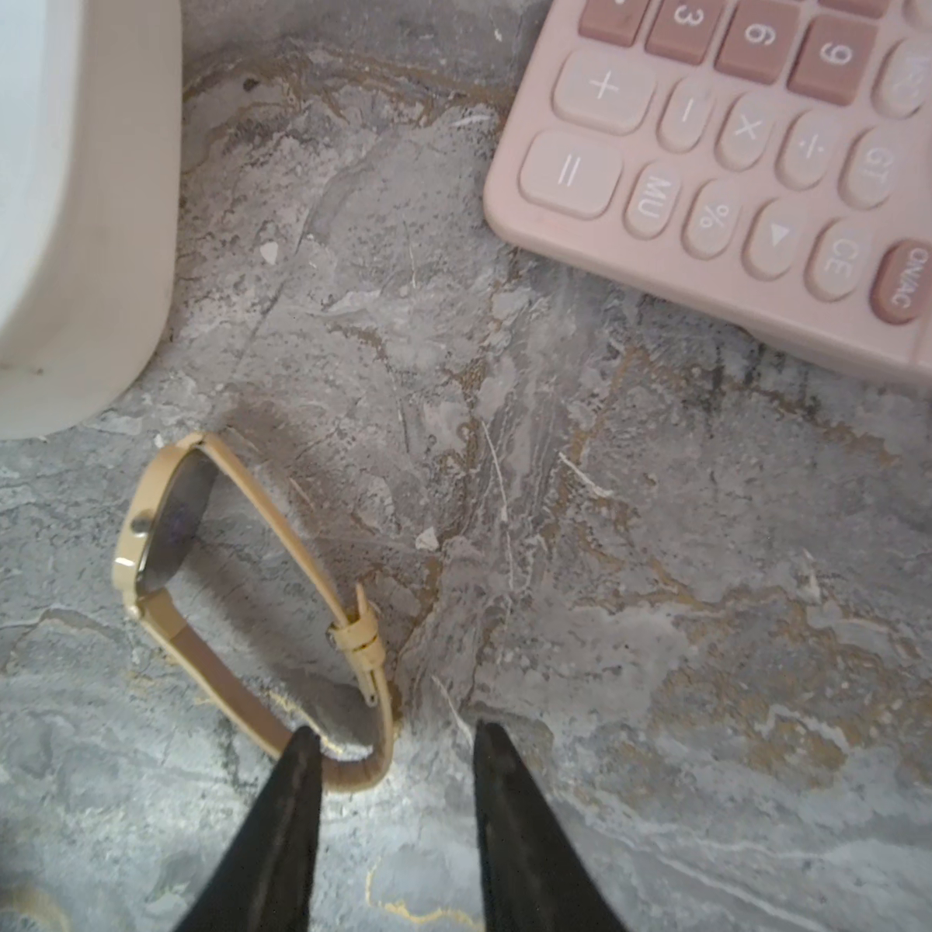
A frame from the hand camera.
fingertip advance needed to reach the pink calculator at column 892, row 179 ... 7.2cm.
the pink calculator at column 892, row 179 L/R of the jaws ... Right.
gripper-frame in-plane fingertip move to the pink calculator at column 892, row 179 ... 11.1cm to the right, 8.8cm up.
